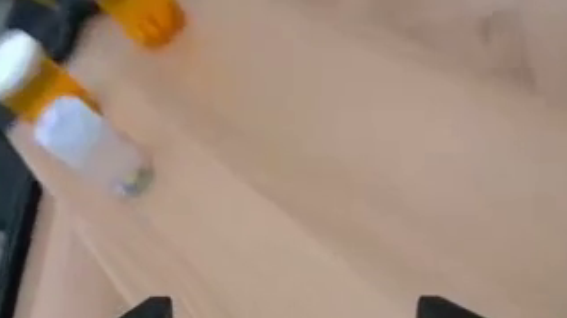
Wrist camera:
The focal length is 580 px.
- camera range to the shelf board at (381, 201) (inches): 10.3
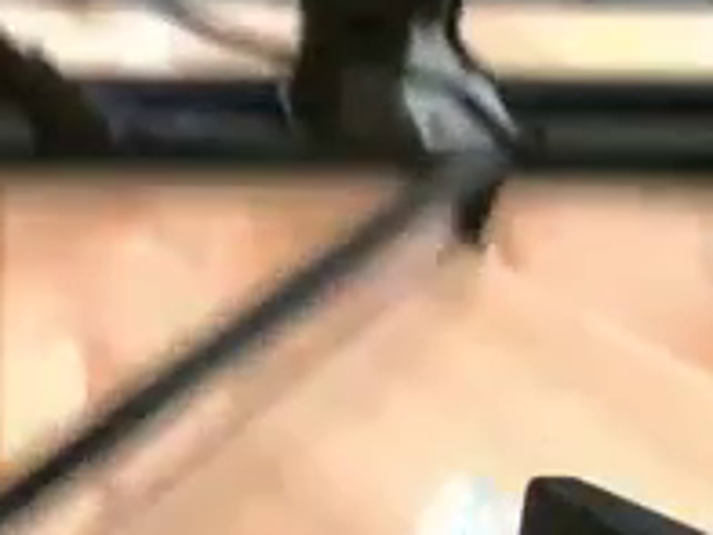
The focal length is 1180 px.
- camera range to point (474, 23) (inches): 29.4
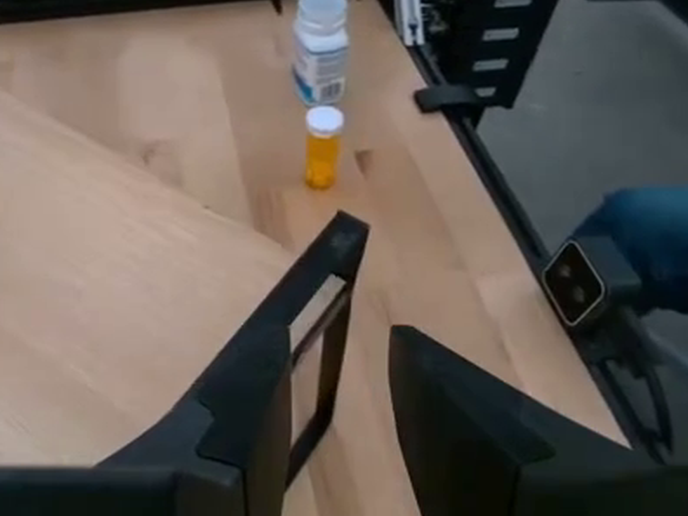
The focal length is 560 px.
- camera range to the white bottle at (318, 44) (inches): 17.9
